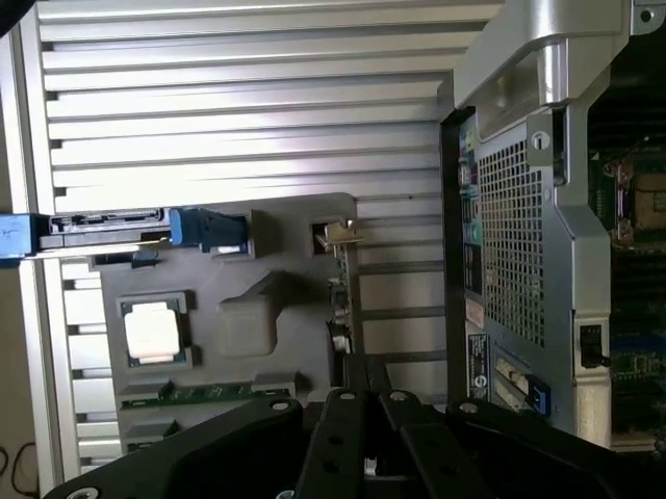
In this picture, how far from the camera is the spot at (419, 59)? approximately 33.8 cm
What distance separates the spot at (365, 153) from the spot at (508, 194)? approximately 13.9 cm
Tell me by how much the spot at (227, 31) is farther from the camera than the spot at (556, 64). approximately 15.7 cm
Estimate depth: the spot at (508, 194). approximately 24.4 cm
